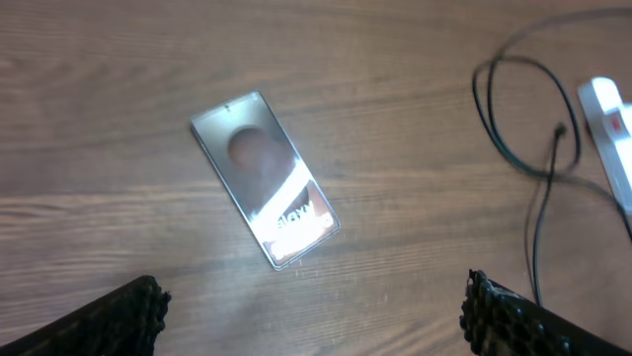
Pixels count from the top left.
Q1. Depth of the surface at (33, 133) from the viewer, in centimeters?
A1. roughly 26.8 cm

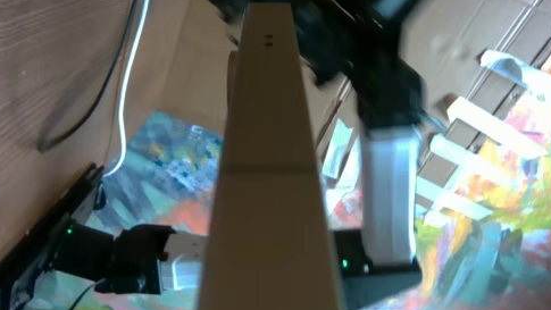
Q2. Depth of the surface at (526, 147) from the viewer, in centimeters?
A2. roughly 104.1 cm

